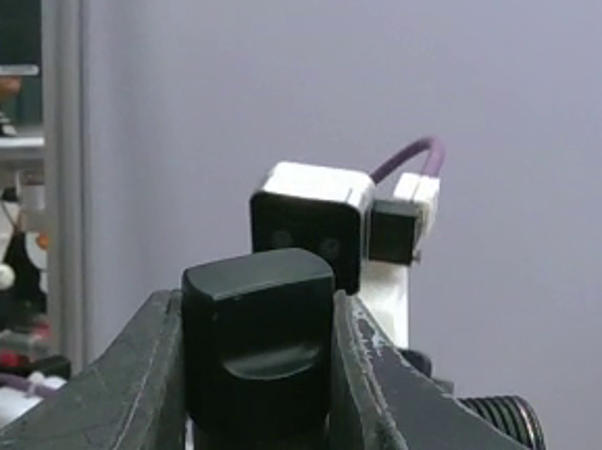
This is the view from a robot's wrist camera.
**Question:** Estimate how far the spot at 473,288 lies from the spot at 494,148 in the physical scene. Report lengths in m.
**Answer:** 0.113

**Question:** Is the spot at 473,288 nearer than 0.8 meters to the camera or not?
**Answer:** yes

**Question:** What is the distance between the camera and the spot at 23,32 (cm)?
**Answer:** 96.6

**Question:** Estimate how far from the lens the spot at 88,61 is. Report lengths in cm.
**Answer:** 71.3

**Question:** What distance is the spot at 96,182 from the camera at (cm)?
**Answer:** 73.4

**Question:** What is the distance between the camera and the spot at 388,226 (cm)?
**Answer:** 29.9

